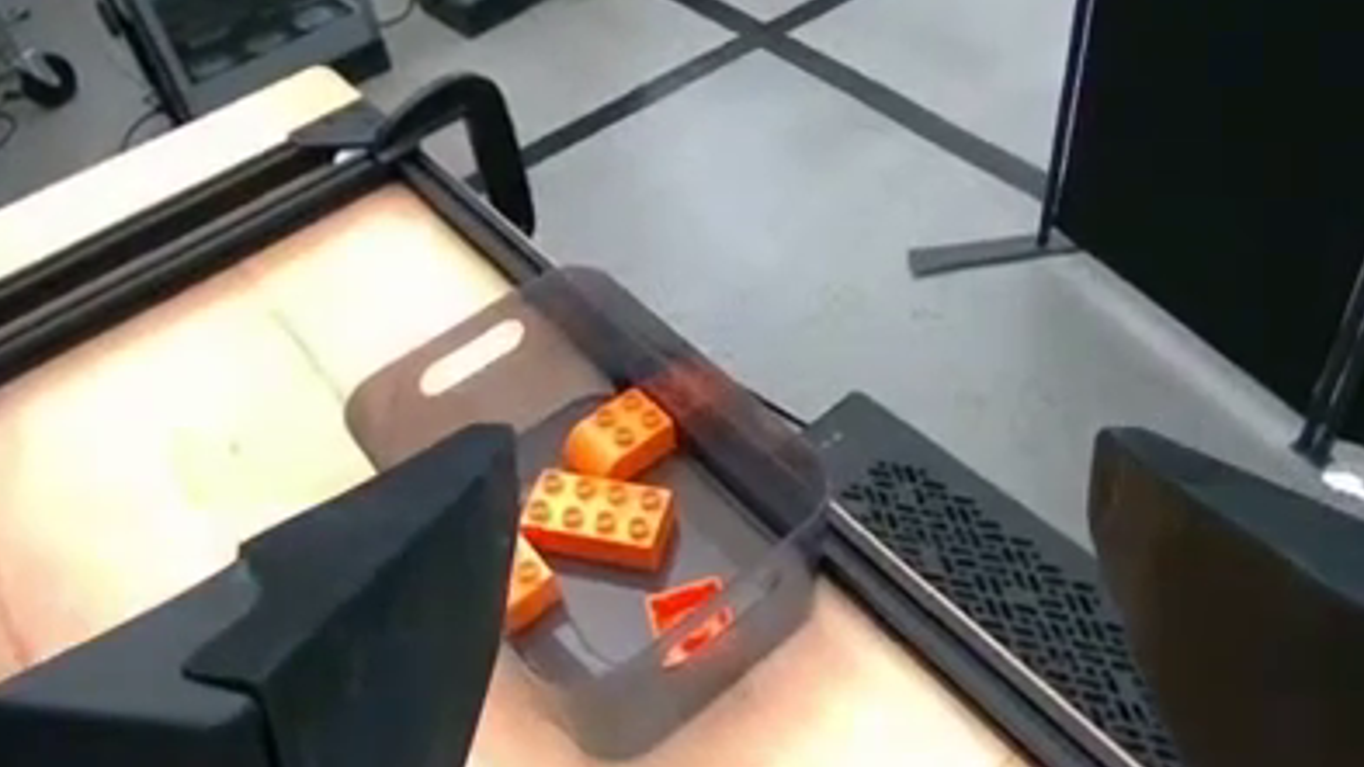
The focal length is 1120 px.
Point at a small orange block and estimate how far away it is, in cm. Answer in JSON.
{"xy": [619, 442], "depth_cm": 53.7}
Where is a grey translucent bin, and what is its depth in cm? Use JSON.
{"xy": [588, 341], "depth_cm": 57.7}
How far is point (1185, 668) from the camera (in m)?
0.091
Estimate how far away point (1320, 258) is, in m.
1.375
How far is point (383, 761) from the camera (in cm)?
7.1
